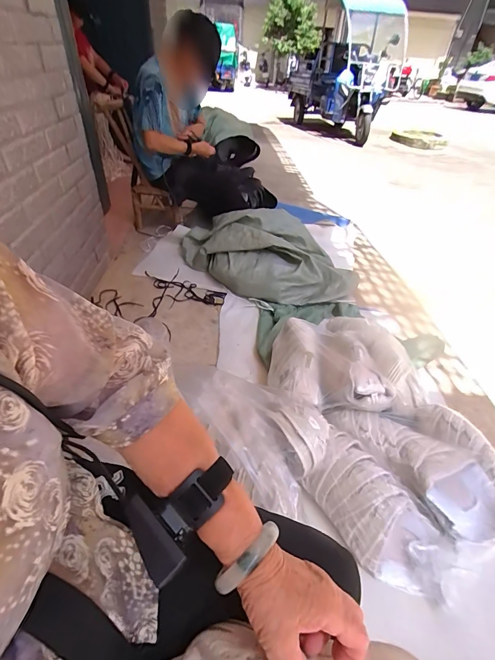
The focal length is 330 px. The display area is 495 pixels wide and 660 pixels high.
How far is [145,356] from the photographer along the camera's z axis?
0.964ft

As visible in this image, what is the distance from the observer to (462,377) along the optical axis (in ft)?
4.036

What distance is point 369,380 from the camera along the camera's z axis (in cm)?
86.0

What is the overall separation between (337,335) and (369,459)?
0.385m

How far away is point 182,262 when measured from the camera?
164.9 cm

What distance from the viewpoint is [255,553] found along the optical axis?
260 millimetres

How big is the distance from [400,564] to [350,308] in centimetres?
93.4

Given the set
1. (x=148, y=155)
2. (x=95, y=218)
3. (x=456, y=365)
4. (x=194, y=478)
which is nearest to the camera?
(x=194, y=478)

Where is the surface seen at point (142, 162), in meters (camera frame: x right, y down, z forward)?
(-0.539, -0.864, 1.697)

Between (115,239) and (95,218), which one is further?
(115,239)

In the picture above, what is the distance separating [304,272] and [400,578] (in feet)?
3.411

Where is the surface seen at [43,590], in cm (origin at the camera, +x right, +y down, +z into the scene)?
(-14.0, 17.9, 22.5)

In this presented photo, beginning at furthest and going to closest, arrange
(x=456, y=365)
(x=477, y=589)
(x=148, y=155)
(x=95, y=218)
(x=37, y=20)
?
(x=148, y=155)
(x=95, y=218)
(x=456, y=365)
(x=37, y=20)
(x=477, y=589)

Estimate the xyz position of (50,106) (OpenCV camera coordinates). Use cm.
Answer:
(-62.8, -71.1, 104.8)

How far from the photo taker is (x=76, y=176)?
120.7cm

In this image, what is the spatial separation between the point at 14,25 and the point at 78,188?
1.506 feet

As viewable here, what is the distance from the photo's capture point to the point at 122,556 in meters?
0.297

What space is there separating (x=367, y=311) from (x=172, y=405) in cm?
134.2

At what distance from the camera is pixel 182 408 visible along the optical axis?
0.987ft

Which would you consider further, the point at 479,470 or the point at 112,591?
the point at 479,470

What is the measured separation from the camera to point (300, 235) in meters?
1.588

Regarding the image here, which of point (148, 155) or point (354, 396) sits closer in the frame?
point (354, 396)

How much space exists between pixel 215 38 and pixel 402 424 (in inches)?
67.67
